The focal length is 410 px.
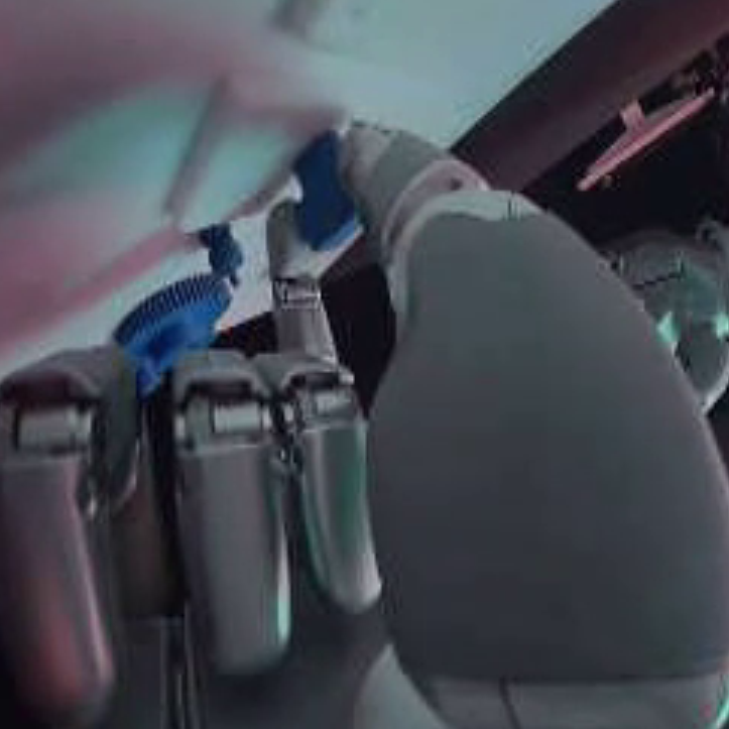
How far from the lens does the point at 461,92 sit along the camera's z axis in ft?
0.51

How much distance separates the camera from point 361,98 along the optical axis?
11.8 cm

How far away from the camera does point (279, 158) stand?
12.2cm

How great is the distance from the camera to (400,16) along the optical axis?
0.291 feet

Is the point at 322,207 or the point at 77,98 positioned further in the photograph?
the point at 322,207

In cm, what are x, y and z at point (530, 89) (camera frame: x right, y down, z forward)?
(9.6, -12.7, 19.9)

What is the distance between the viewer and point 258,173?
0.12 metres

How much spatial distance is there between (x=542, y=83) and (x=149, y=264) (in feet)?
0.73

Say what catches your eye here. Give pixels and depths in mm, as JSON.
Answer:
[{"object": "gear", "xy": [176, 322], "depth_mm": 179}]

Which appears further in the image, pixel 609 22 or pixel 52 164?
pixel 609 22

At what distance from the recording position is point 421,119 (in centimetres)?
15.6

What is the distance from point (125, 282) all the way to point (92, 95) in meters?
0.09

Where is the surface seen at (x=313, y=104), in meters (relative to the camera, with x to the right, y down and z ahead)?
(-0.016, -0.060, 0.107)

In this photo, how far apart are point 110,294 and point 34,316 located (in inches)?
1.29

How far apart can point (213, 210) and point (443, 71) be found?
9.0 cm

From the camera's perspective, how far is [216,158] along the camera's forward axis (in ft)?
0.33

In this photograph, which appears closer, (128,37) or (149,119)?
(128,37)

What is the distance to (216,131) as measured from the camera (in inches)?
3.69
